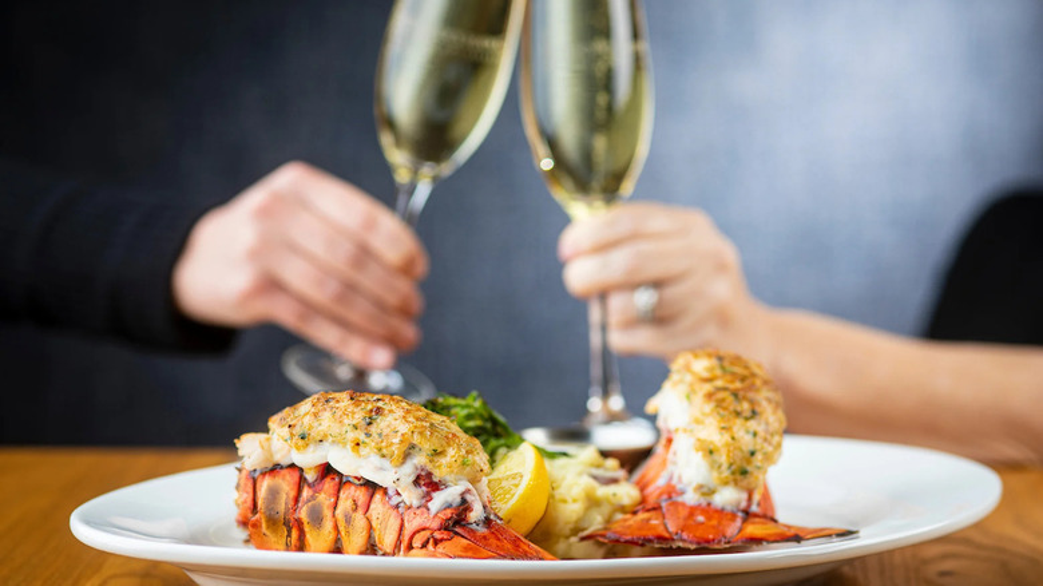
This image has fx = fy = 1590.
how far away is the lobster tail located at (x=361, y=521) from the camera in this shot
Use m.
0.567 metres.
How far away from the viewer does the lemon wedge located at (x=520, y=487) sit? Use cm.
60.6 centimetres.
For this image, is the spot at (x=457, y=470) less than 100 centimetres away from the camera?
Yes.
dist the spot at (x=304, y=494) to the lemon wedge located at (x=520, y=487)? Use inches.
3.2 inches.
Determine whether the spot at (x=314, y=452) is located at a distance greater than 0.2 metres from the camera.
Yes.
